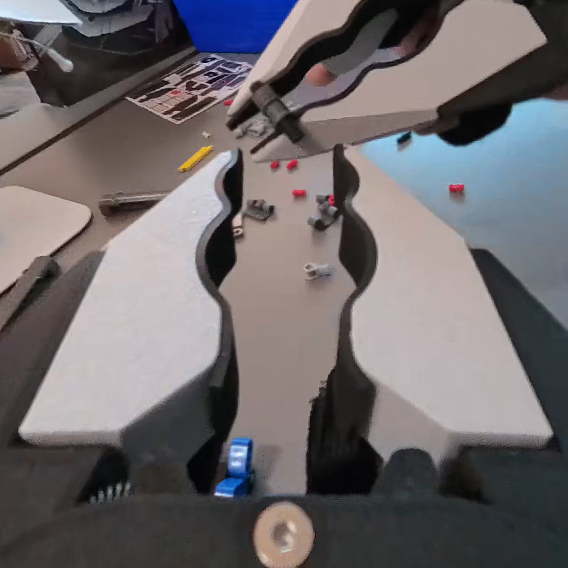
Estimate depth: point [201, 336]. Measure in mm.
78mm or so.

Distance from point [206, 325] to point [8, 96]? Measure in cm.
Roughly 399.4cm in a straight line.

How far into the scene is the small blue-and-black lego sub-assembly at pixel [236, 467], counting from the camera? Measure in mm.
Depth: 221mm.

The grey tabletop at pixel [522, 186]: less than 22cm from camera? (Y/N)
N

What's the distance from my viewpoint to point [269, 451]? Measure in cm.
It's about 24.0cm away.

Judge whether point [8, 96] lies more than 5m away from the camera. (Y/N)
N

